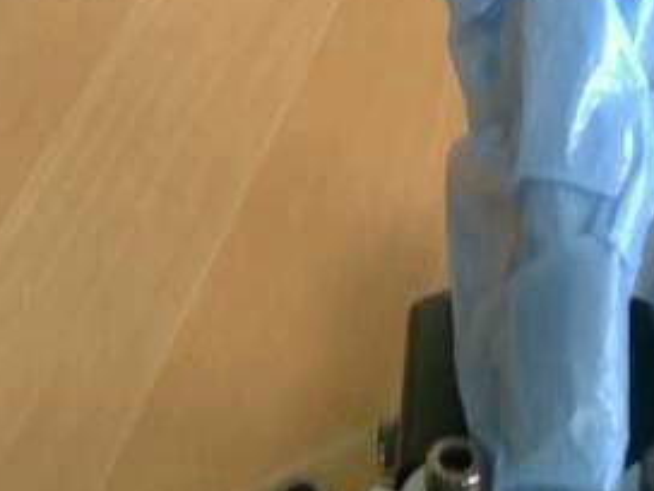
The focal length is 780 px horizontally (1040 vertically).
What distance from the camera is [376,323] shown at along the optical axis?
48.5 centimetres

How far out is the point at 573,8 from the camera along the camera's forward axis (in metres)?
0.088

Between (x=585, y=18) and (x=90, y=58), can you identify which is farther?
(x=90, y=58)

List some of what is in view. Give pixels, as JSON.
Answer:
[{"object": "light blue bag liner", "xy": [568, 417]}]

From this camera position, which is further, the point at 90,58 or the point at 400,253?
the point at 90,58

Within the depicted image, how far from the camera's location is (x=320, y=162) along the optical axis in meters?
0.537

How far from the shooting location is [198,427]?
47.9 centimetres

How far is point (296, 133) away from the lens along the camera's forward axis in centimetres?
55.0

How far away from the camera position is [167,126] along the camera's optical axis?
1.869ft

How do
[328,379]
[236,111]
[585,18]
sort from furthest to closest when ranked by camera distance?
[236,111] > [328,379] > [585,18]

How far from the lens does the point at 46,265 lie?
54.2cm

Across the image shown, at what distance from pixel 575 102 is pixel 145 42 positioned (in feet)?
1.800

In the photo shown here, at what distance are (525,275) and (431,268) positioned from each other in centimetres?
40.5

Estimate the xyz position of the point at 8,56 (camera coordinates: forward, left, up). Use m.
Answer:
(0.618, 0.229, 0.103)

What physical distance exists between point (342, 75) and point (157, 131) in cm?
13.2

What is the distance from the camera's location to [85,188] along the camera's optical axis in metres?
0.560

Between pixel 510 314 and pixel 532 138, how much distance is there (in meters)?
0.016

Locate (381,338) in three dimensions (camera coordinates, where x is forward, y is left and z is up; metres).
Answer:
(0.480, -0.035, -0.043)
